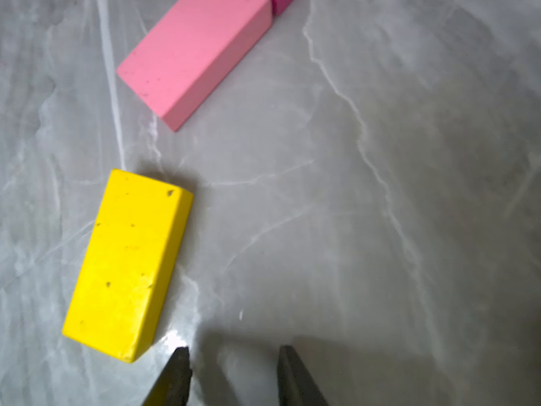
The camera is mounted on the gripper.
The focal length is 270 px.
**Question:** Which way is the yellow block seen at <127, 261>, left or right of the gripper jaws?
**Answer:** left

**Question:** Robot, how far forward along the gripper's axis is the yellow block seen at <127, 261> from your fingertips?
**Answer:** ~1.5 centimetres

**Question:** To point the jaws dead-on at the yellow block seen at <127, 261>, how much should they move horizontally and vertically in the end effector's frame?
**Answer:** 4.0 centimetres to the left; 3.0 centimetres up

